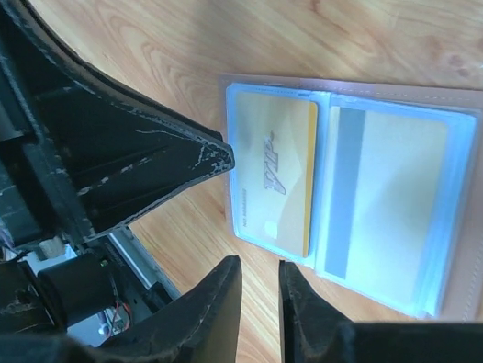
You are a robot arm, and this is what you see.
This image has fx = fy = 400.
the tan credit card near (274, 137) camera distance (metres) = 0.211
